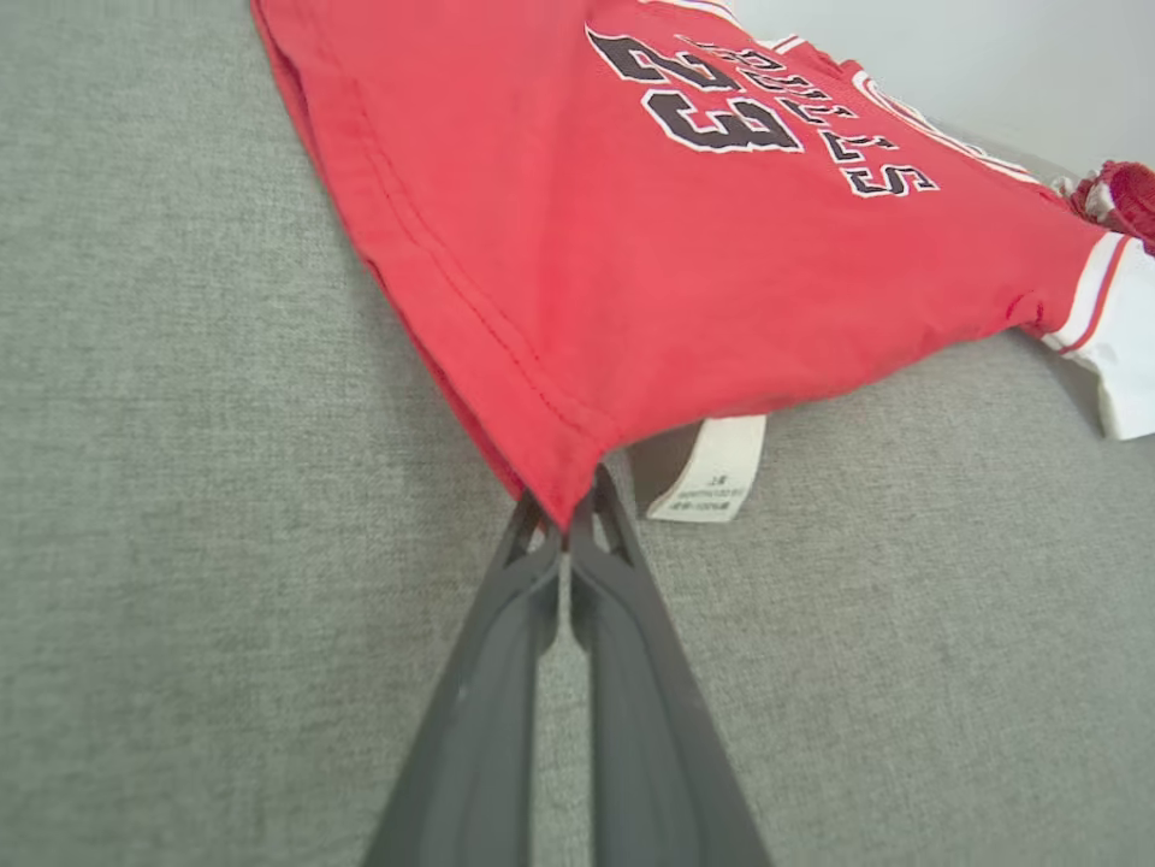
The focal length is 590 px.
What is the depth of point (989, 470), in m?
0.200
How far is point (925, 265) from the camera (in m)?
0.220
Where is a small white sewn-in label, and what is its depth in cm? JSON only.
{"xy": [710, 471], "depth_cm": 13.9}
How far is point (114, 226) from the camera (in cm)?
12.8
